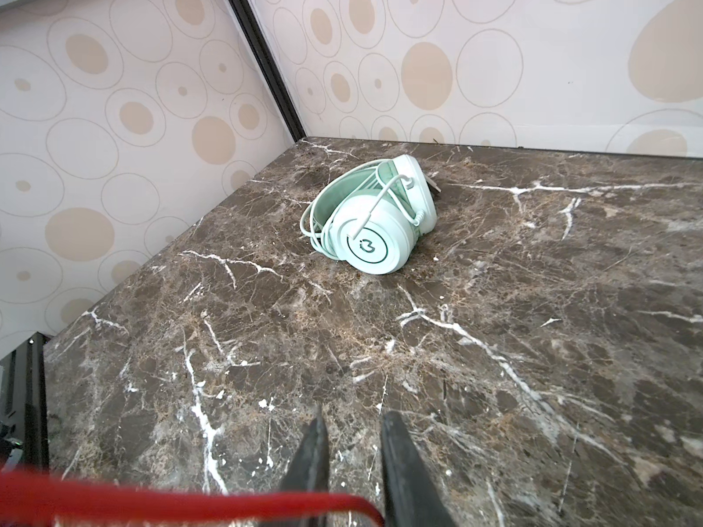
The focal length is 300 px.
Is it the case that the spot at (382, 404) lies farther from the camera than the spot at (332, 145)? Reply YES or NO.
NO
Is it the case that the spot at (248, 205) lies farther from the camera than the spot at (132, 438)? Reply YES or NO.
YES
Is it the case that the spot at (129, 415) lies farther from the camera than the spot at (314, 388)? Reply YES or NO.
YES
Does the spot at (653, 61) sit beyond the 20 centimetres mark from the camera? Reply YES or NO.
YES
